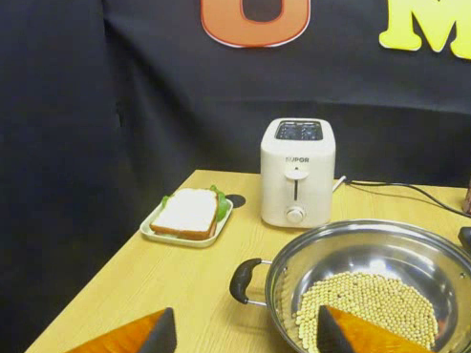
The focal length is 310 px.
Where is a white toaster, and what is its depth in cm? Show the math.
Position in the image: (300, 143)
Edges: (261, 173), (333, 173)
Apparent size = 333 - 261 = 72 px
Actual size ≈ 11.0 cm
Distance = focal length · actual size / apparent size = 310 · 11.0 / 72 = 47.4 cm
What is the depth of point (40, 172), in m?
0.56
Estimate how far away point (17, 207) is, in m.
0.53
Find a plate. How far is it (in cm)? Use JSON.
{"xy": [160, 238], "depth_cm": 46.1}
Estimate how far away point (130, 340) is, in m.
0.10
